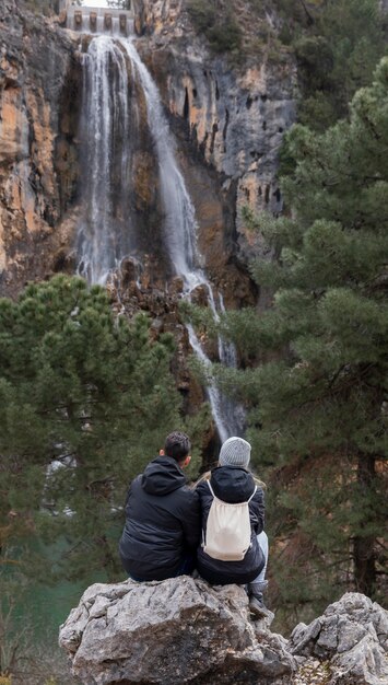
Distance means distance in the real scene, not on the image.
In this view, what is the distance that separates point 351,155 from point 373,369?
266 cm

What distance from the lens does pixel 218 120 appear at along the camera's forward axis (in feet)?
75.8

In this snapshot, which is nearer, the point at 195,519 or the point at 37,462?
the point at 195,519

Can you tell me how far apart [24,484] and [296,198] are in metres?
5.11

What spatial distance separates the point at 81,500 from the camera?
9.02 meters

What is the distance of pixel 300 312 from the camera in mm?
8844

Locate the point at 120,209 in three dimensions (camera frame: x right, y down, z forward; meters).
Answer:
(-2.39, -4.34, 22.88)

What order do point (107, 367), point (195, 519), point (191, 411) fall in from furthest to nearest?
point (191, 411), point (107, 367), point (195, 519)

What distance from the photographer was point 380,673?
13.4 feet

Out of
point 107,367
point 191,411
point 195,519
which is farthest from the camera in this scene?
point 191,411

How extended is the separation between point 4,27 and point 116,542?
17.2m

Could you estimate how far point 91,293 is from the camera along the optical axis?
30.5ft

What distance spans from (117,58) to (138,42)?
1495mm

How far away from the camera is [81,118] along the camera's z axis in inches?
893

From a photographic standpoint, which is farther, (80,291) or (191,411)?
(191,411)

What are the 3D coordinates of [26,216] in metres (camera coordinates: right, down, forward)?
(-5.07, -3.83, 21.20)

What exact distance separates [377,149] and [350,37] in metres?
17.0

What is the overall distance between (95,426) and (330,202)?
13.8 feet

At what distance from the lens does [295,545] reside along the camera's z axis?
9.38 m

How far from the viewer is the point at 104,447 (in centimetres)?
927

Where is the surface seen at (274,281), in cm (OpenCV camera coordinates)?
(109, -82, 945)

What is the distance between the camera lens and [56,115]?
22.1m
